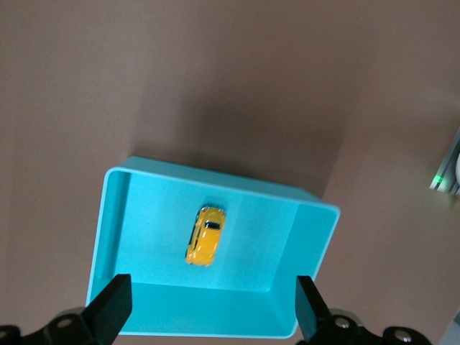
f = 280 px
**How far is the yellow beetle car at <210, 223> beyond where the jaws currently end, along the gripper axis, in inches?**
Approx. 11.0 inches.

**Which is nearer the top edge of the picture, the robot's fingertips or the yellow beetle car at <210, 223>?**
The yellow beetle car at <210, 223> is nearer the top of the picture than the robot's fingertips.

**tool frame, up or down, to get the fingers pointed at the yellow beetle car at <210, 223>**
You'd move down.

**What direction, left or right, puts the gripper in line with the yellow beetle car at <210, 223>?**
From what I can see, left.

